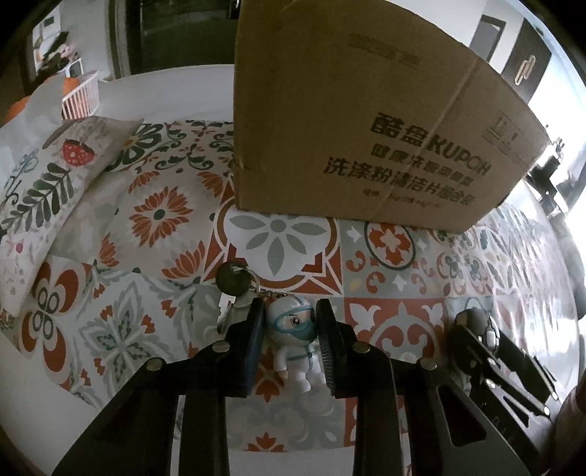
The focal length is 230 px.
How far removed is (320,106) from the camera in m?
0.087

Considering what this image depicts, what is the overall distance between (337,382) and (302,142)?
0.107 m

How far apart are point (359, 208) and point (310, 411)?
5.45 inches

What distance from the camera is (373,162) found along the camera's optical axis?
4.60 inches

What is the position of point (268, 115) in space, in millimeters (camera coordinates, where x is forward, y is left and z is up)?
(91, 10, 62)

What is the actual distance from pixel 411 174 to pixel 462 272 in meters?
0.121

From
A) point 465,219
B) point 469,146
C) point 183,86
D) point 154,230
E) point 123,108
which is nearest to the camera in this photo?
point 469,146

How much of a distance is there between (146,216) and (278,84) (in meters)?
0.134

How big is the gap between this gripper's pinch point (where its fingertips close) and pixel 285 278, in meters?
0.020

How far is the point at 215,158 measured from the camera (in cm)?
18.7

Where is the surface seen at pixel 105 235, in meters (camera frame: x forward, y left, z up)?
(0.132, 0.144, 0.011)

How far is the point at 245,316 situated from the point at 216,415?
77 mm

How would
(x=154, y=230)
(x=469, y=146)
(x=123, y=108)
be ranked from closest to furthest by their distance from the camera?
(x=469, y=146) → (x=154, y=230) → (x=123, y=108)

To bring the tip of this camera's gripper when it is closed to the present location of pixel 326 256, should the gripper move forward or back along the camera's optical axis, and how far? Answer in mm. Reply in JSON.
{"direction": "forward", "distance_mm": 23}

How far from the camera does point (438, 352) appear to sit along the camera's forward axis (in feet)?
0.422

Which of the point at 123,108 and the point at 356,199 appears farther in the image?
the point at 123,108

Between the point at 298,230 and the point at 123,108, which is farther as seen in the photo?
the point at 123,108

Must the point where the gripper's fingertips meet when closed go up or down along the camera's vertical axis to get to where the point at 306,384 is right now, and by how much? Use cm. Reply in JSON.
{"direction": "down", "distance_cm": 3.6}

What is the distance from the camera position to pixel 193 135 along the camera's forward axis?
0.202 m

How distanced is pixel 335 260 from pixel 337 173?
5.9cm

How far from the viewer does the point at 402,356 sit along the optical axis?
0.125 meters

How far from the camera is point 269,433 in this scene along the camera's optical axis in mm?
93

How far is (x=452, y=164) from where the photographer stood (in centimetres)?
11.0

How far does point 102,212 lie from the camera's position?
0.141 m

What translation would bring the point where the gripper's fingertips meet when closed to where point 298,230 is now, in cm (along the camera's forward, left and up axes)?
(3.0, -0.6, 4.8)

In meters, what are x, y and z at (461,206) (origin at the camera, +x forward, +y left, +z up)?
(0.148, -0.145, 0.036)

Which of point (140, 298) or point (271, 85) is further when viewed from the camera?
point (140, 298)
